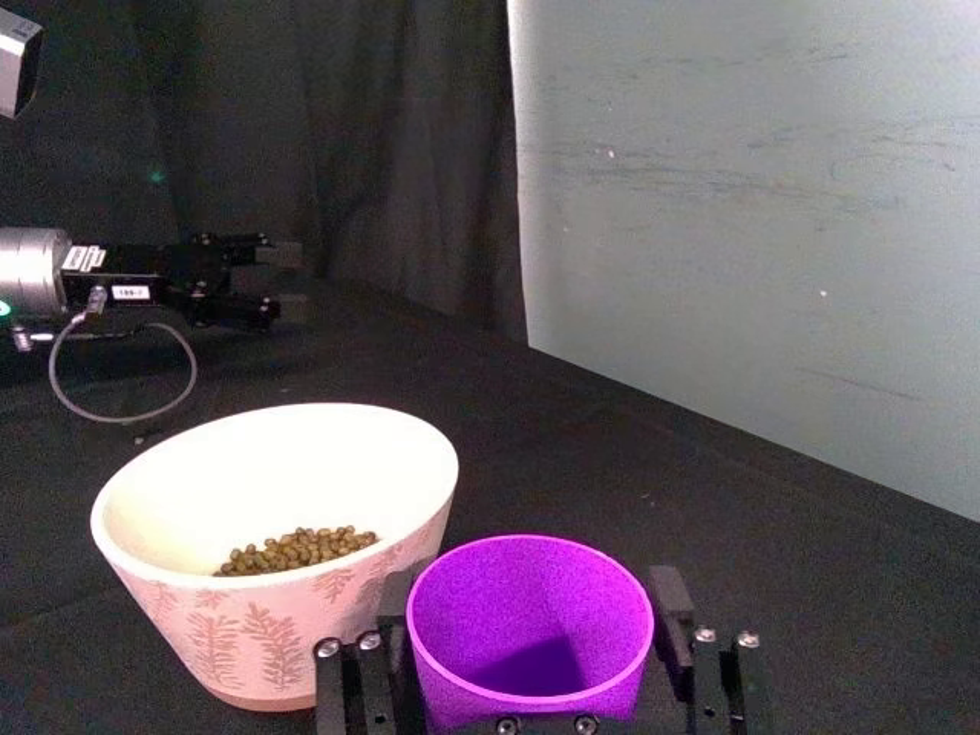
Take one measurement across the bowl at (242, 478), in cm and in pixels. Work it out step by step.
Actual size ≈ 12.8 cm
Edges: (168, 644), (364, 404)
Size in pixels = √((364 − 168)² + (644 − 404)²) = 310 px
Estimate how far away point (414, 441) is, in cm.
27.8
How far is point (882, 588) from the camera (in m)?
0.29
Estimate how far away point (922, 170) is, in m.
0.55
